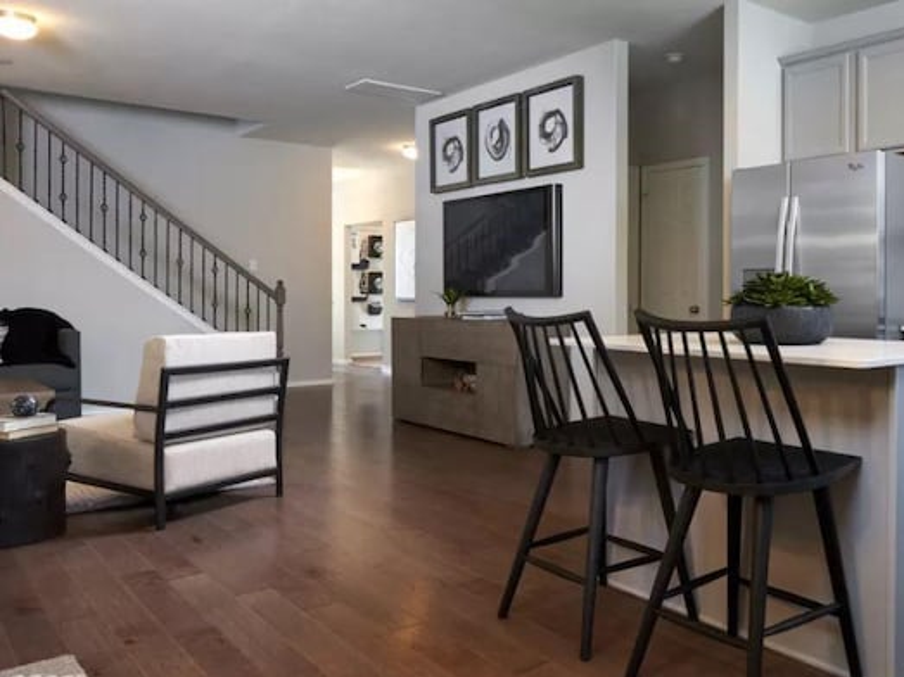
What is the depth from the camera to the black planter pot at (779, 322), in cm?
242.8
